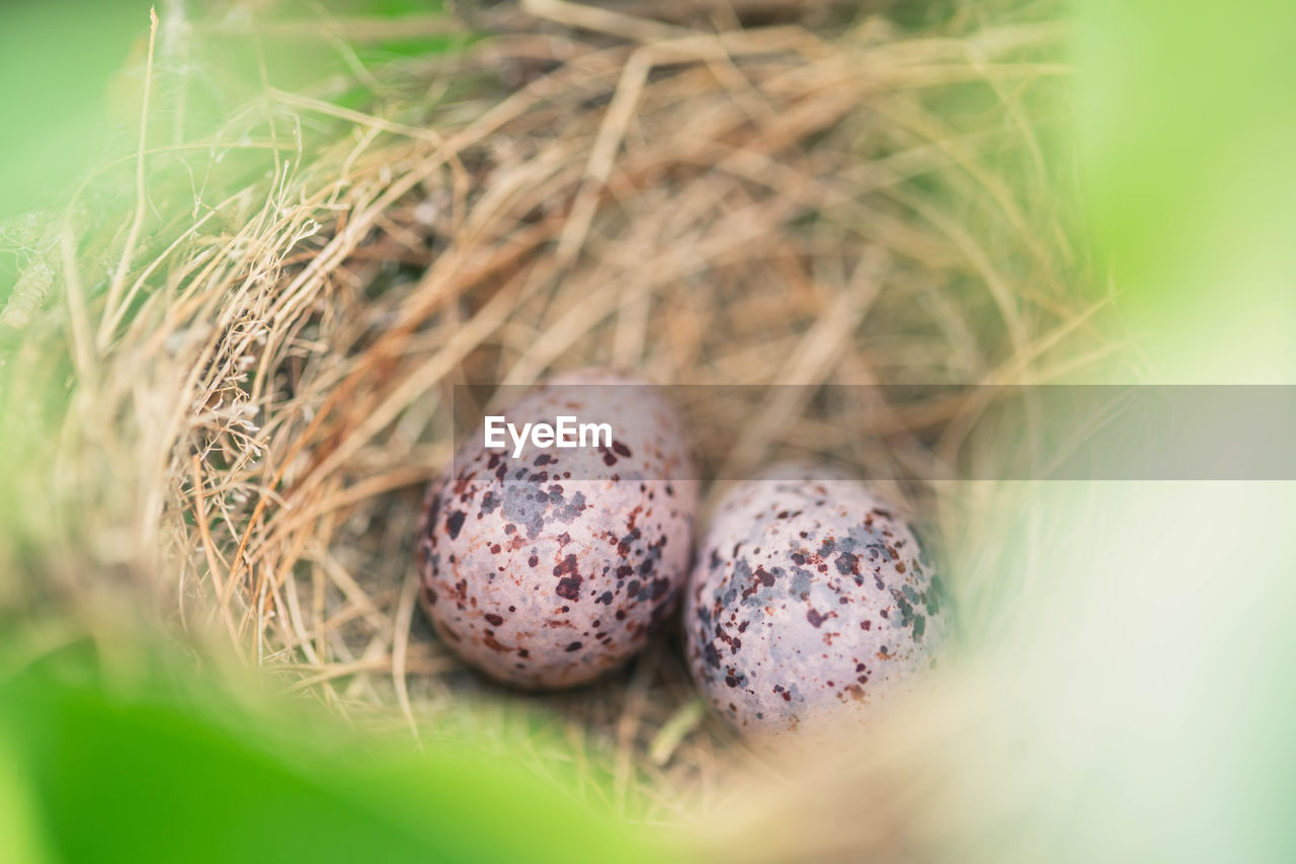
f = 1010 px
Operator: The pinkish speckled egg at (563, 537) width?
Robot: 1.6 centimetres
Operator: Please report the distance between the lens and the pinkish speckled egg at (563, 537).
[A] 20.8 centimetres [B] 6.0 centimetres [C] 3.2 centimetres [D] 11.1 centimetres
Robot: B
